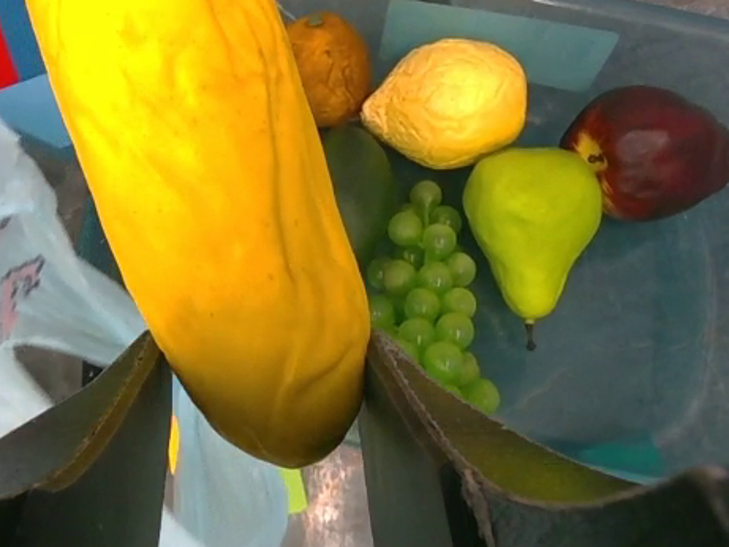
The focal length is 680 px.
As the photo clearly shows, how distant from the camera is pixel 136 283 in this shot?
0.118 meters

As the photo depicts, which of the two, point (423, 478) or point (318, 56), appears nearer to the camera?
point (423, 478)

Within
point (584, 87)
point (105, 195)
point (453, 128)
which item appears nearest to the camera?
point (105, 195)

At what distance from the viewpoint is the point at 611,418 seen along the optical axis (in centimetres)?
41.4

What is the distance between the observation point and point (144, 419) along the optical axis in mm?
106

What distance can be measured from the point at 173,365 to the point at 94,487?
0.153 feet

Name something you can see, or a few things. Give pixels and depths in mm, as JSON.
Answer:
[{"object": "long yellow fruit", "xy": [193, 154], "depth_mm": 111}, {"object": "teal tub", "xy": [713, 27], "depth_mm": 369}, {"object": "lemon", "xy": [445, 100], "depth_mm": 358}, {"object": "small brownish orange", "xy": [329, 62], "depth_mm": 366}, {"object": "green pear", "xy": [528, 215], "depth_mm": 346}, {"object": "maroon fruit", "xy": [647, 147], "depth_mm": 366}]

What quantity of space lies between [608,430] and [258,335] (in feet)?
1.111

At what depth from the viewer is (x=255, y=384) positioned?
0.397 ft

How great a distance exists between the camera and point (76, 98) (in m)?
0.109

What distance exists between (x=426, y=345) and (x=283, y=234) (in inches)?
9.00

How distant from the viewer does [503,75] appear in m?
0.363

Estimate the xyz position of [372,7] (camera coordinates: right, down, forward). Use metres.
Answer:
(0.003, -0.147, 0.378)

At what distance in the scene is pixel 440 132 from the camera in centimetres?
36.4

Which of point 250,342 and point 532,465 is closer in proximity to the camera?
point 532,465

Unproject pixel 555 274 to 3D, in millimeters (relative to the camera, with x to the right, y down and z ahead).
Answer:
(95, 0, 362)

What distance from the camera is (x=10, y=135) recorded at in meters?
0.244

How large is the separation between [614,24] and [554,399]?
0.681 ft
